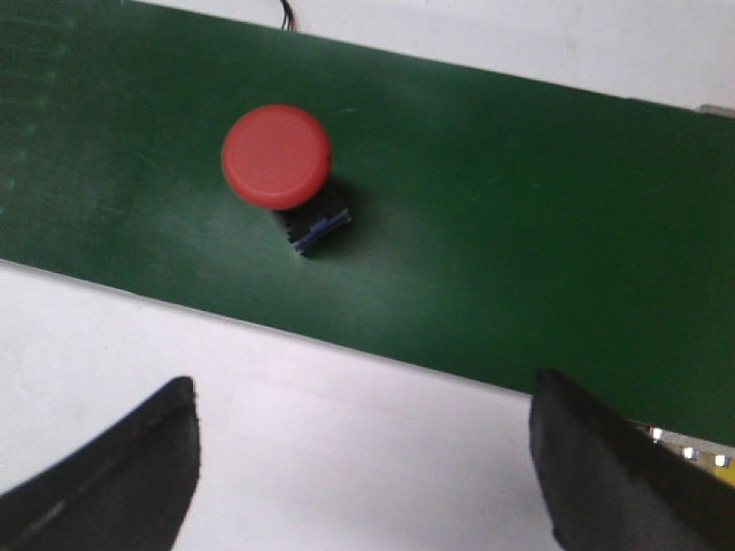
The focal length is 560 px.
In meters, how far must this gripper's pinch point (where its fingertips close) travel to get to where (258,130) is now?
0.115

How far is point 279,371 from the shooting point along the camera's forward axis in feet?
1.046

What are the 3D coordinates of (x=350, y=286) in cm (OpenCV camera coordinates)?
(-0.6, 1.1, 25.6)

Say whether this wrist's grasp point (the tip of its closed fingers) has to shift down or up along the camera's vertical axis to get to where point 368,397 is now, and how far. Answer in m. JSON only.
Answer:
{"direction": "down", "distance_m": 0.043}

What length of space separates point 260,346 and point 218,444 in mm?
58

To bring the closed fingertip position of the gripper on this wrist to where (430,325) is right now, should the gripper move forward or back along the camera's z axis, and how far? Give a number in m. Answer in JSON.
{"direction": "forward", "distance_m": 0.134}

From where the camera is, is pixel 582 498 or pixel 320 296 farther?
pixel 320 296

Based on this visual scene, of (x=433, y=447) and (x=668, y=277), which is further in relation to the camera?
(x=433, y=447)

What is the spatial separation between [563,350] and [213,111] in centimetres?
19.5

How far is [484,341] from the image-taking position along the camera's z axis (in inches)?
9.80

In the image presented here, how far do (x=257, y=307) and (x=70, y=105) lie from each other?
0.137 m

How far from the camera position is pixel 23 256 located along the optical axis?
0.869ft

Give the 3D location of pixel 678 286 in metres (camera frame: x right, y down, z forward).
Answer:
(0.137, 0.011, 0.250)

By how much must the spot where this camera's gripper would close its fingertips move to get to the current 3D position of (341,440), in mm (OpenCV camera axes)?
(-15, 65, 194)

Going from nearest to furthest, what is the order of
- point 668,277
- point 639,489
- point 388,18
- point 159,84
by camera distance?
point 639,489
point 668,277
point 159,84
point 388,18

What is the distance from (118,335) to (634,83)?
335 millimetres

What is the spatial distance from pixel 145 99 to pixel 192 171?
0.045 metres

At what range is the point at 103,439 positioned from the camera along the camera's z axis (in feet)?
0.289

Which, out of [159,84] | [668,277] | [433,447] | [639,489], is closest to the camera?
[639,489]

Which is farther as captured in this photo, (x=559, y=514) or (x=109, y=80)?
(x=109, y=80)

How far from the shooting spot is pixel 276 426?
0.314 m

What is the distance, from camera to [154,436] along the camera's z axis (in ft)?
0.297

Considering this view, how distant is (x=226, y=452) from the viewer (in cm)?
31.3

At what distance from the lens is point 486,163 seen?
0.263 m

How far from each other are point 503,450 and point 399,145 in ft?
0.563

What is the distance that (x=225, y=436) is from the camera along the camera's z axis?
0.315m

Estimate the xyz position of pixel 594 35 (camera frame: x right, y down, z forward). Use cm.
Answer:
(13.9, -13.7, 34.5)
